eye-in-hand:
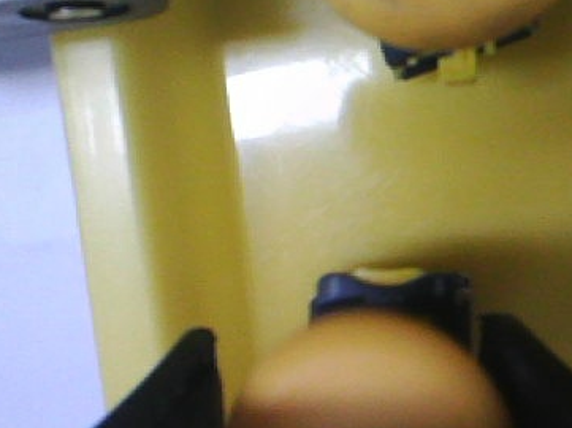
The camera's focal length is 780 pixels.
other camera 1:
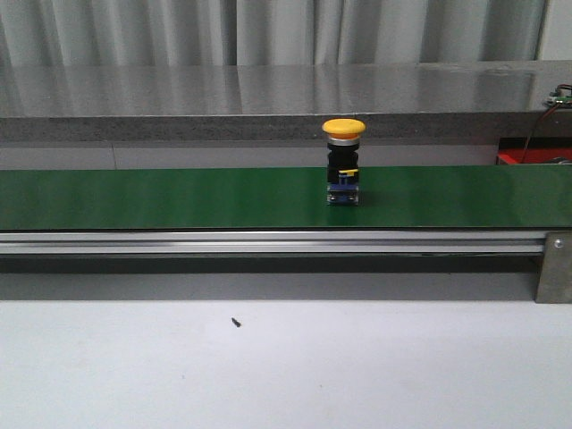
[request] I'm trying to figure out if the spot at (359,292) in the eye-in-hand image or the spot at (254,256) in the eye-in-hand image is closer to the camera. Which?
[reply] spot at (359,292) in the eye-in-hand image
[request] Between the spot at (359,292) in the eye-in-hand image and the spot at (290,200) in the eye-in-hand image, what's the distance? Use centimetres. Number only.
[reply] 6.8
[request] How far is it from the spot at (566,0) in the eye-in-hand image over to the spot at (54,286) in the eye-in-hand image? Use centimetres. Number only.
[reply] 13.3
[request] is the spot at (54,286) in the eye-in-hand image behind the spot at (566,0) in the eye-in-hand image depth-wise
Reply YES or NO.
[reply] YES
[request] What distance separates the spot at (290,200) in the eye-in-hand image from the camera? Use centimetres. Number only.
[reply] 17.5
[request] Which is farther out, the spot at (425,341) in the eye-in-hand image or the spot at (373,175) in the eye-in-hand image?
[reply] spot at (373,175) in the eye-in-hand image
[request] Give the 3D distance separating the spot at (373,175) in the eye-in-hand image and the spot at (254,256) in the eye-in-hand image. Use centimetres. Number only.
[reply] 3.3
